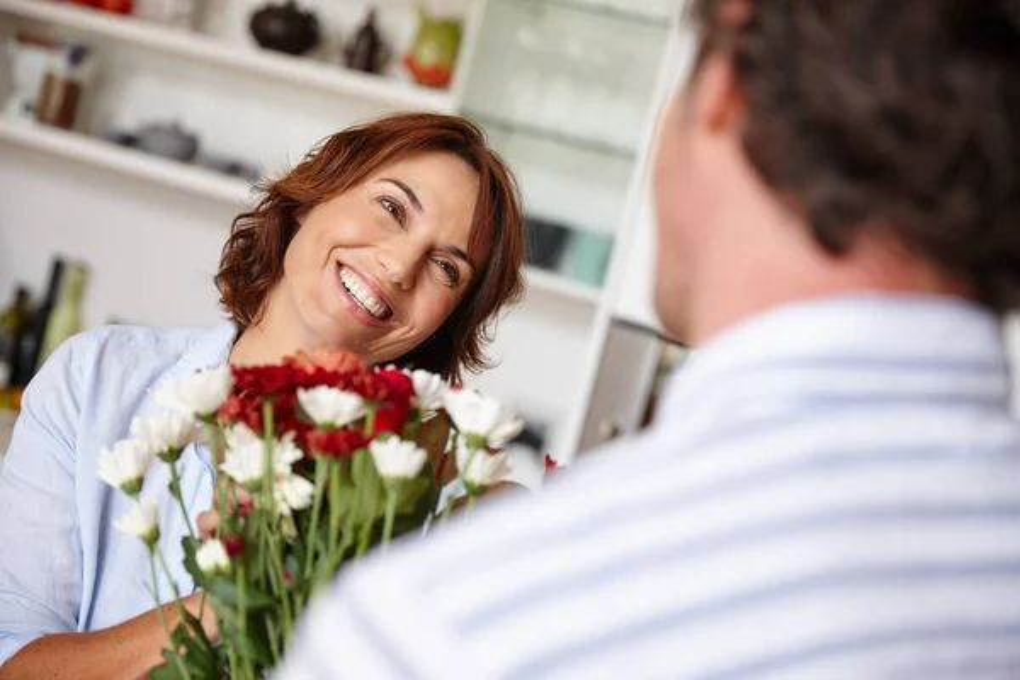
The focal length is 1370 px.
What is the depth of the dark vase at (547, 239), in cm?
338.5
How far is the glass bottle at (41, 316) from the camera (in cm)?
369.7
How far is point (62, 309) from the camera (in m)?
3.746
